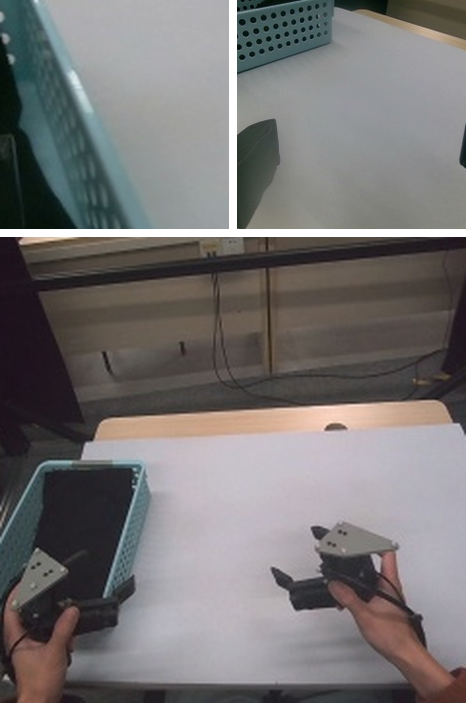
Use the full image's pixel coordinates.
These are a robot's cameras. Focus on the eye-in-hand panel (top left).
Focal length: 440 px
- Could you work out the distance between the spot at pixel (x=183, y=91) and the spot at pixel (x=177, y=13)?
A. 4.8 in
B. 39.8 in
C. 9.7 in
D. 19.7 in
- A.
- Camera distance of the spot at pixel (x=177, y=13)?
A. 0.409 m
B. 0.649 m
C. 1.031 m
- A.
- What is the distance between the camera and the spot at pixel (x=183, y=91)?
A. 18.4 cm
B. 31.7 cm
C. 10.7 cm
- B.
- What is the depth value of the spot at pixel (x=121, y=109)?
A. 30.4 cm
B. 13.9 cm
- A.
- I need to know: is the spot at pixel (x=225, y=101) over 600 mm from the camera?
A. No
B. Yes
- A.
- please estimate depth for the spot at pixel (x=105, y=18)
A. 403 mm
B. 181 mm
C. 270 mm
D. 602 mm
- A.
